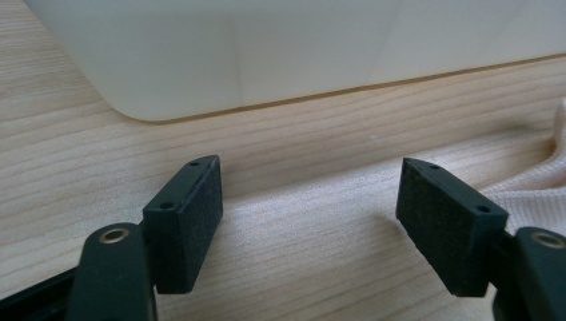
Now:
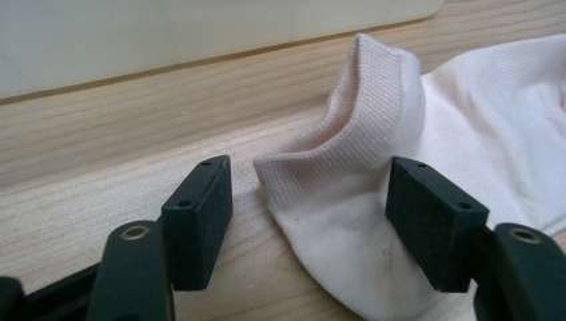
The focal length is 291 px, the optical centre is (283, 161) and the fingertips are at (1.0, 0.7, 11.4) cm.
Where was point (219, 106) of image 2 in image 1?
[405, 132]
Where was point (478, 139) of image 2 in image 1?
out of view
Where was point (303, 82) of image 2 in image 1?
[483, 112]
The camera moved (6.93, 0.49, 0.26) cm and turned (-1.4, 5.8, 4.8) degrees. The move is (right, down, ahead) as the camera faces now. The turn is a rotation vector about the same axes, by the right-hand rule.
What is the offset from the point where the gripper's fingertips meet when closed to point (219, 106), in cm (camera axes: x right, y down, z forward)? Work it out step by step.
Same point in image 1: (405, 132)
Lens distortion: small
With the camera's turn undone = (405, 132) rotated by (1.4, -5.8, -4.8) degrees = (369, 117)
Parallax in x = 369 - 219 = 150 px
Pixels from centre = 369 - 283 = 86 px
Depth = (focal length × move right - pixels from centre × move ahead) / parallax = (291 × 6.93 - 86 × 0.26) / 150 = (2016.63 - 22.36) / 150 = 1994.27 / 150 = 13.3 cm
Right of the camera = (x - centre x) × depth / focal length = (219 - 283) × 13.3 / 291 = -2.9 cm
Down from the camera = (y - centre y) × depth / focal length = (106 - 161) × 13.3 / 291 = -2.5 cm
Offset = (right, down, depth) - fingertips = (-2.9, -2.5, 13.3) - (1.0, 0.7, 11.4) = (-3.9, -3.2, 1.9) cm
If I closed now, would that point be between the fingertips? no
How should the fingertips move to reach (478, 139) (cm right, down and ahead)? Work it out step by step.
Same point in image 1: out of view, so can't triangulate
Depth ≈ 13.0 cm
Right of the camera = (x - centre x) × depth / focal length = (478 - 283) × 13.0 / 291 = 8.7 cm
Down from the camera = (y - centre y) × depth / focal length = (139 - 161) × 13.0 / 291 = -1.0 cm
Offset = (right, down, depth) - fingertips = (8.7, -1.0, 13.0) - (1.0, 0.7, 11.4) = (7.7, -1.7, 1.6) cm
If I closed now, would that point be between the fingertips? no
